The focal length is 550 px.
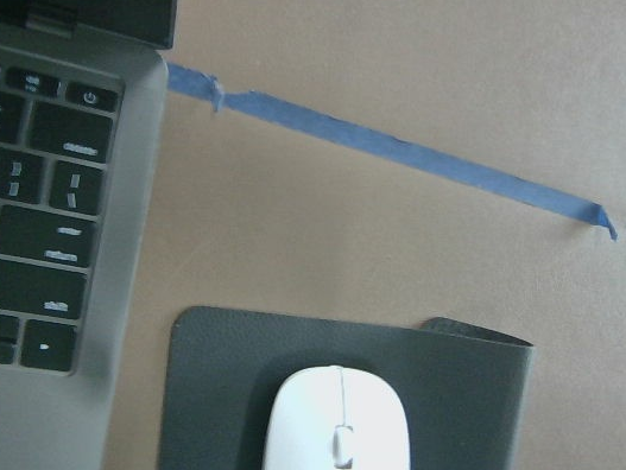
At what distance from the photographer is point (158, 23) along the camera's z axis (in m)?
0.17

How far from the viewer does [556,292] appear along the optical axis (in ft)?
0.84

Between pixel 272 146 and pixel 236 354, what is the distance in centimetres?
8.2

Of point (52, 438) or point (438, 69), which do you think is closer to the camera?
point (52, 438)

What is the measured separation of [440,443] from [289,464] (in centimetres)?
7.3

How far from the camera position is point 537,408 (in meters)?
0.26

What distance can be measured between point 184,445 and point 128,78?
13.8 cm

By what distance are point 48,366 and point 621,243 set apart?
253mm

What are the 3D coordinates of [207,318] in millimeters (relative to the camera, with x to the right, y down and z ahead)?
(-41, 32, 210)

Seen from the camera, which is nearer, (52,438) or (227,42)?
(52,438)

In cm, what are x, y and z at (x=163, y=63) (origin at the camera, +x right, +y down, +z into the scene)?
(-5.4, -6.2, 19.7)

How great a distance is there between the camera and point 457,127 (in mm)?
241

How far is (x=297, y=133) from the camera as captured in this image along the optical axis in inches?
8.67

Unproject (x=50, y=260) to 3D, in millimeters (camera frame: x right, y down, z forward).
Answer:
(-91, 9, 187)

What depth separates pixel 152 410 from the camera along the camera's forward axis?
205 millimetres

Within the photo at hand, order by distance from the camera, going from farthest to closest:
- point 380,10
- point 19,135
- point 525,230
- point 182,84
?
point 525,230
point 380,10
point 182,84
point 19,135

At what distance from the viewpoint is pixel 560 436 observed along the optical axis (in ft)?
0.85

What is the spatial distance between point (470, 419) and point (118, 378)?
0.14m

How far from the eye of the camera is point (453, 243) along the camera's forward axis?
0.24 m

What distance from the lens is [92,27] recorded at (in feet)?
0.62

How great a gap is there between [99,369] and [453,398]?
140 millimetres

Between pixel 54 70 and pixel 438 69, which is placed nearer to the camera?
pixel 54 70

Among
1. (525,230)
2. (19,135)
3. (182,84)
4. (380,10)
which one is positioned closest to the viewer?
(19,135)
